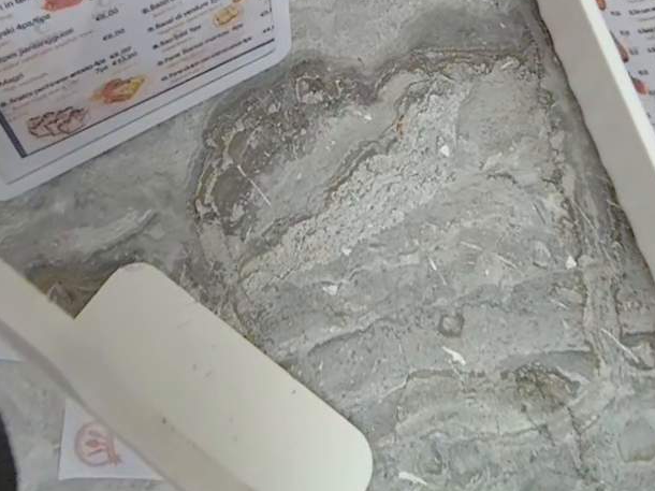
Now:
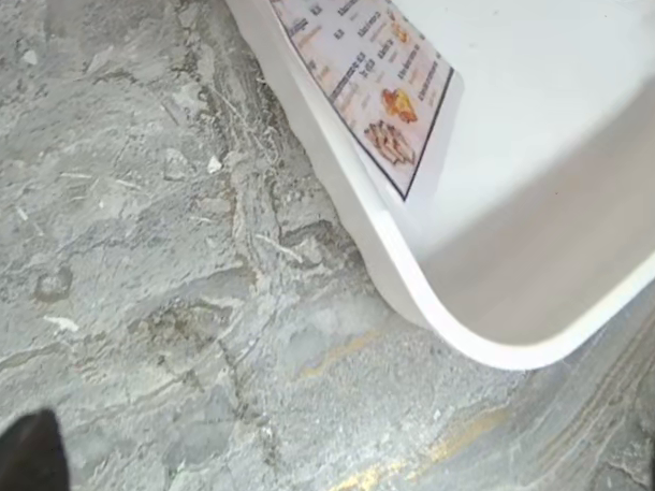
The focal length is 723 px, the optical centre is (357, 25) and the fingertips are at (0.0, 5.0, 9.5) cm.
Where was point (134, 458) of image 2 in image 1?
[500, 480]
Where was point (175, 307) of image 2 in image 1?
[536, 369]
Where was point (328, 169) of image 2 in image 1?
out of view
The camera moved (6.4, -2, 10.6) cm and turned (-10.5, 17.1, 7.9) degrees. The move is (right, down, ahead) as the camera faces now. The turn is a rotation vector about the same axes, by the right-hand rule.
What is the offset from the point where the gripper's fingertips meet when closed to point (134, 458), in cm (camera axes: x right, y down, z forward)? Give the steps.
In image 1: (500, 480)
Lens distortion: small
With the camera's turn undone = (500, 480) rotated by (10.5, -17.1, -7.9) degrees = (325, 298)
Shift in x = 325 - 134 = 191 px
Pixels from centre = 325 - 357 = -32 px
Depth = (focal length * move right - pixels from centre * move ahead) / shift = (723 * 6.4 - (-32) * 10.6) / 191 = (4627.2 - (-339.2)) / 191 = 4966.4 / 191 = 26.0 cm
Right of the camera ≈ -8.0 cm
Down from the camera ≈ 14.5 cm
Offset = (right, down, depth) - fingertips = (-8.0, 14.5, 26.0) - (0.0, 5.0, 9.5) = (-8.0, 9.5, 16.5) cm
Between the fingers? no
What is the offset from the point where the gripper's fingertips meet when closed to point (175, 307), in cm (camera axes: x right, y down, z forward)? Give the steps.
In image 1: (536, 369)
Lens distortion: small
With the camera's turn undone = (536, 369) rotated by (10.5, -17.1, -7.9) degrees = (345, 199)
Shift in x = 345 - 175 = 170 px
Pixels from centre = 345 - 357 = -12 px
Depth = (focal length * move right - pixels from centre * move ahead) / shift = (723 * 6.4 - (-12) * 10.6) / 170 = (4627.2 - (-127.2)) / 170 = 4754.4 / 170 = 28.0 cm
Right of the camera ≈ -7.0 cm
Down from the camera ≈ 10.2 cm
Offset = (right, down, depth) - fingertips = (-7.0, 10.2, 28.0) - (0.0, 5.0, 9.5) = (-7.0, 5.2, 18.5) cm
Between the fingers? no
